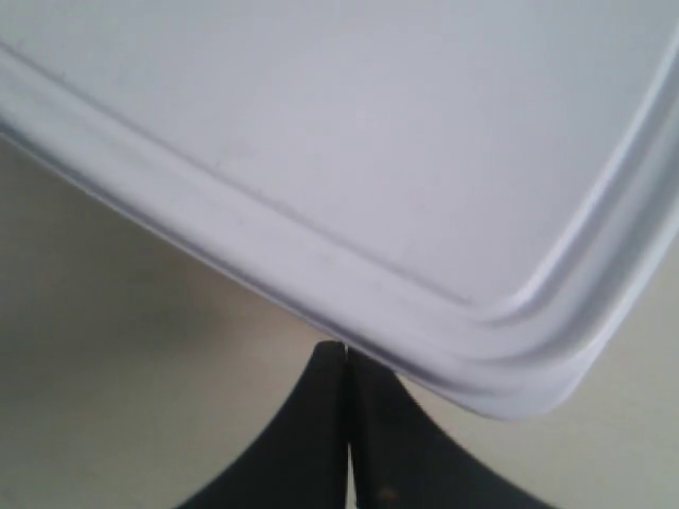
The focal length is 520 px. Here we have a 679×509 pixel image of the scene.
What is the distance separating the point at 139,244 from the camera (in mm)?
171

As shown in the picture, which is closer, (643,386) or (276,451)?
(276,451)

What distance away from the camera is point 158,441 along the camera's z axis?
0.155 m

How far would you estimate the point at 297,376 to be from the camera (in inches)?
6.17

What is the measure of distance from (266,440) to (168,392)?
9.2 cm

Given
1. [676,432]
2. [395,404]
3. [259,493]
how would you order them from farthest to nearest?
[676,432] > [395,404] > [259,493]

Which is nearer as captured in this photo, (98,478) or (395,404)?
(395,404)

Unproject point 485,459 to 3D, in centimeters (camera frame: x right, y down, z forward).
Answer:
(4.2, 6.4, 14.9)

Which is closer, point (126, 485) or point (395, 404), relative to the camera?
point (395, 404)

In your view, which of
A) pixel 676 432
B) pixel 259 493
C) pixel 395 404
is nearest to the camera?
pixel 259 493

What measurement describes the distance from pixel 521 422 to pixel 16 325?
157mm

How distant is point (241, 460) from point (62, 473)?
0.115 meters

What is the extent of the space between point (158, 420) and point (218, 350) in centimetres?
2.6

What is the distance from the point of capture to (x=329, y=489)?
2.53 inches

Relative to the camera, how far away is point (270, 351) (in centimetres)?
15.9

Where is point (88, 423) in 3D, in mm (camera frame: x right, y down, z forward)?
(-75, 57, 158)

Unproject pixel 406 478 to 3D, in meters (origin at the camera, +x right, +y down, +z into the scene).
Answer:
(0.009, 0.031, 0.066)

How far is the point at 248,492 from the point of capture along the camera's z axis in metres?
0.064

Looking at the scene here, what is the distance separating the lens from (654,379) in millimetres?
151

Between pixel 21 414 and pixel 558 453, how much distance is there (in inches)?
6.25

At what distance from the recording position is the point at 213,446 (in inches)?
6.03

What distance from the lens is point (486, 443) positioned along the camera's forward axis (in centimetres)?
15.0
